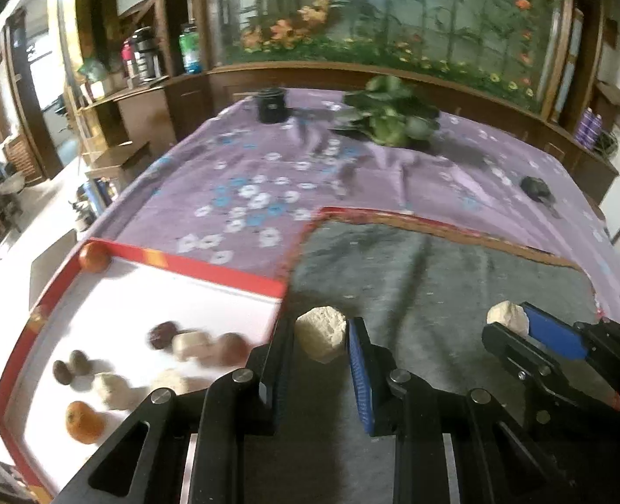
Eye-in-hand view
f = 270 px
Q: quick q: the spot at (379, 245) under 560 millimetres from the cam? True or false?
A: true
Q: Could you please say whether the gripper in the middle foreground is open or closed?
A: It is partly open, with its jaws apart around a pale, roundish object.
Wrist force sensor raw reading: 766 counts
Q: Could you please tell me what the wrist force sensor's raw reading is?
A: 766 counts
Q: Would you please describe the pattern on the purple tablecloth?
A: It has a scattered print of white and blue flower-like shapes.
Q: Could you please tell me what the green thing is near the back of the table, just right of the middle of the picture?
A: A leafy plant
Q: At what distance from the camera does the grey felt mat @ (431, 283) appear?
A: about 228 millimetres
